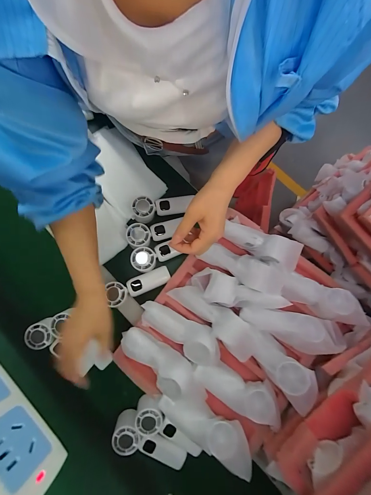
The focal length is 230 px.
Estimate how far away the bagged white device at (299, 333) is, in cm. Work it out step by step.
Edge pixels: (239, 316), (346, 346)
True size ≈ 21.4 cm
Size in pixels = sqrt((346 - 239)^2 + (346 - 316)^2) = 111 px
Depth = focal length * true size / size in pixels = 230 * 21.4 / 111 = 44.3 cm
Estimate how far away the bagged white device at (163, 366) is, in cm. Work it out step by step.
Edge pixels: (129, 329), (188, 390)
True size ≈ 17.0 cm
Size in pixels = sqrt((188 - 129)^2 + (390 - 329)^2) = 85 px
Depth = focal length * true size / size in pixels = 230 * 17.0 / 85 = 46.0 cm
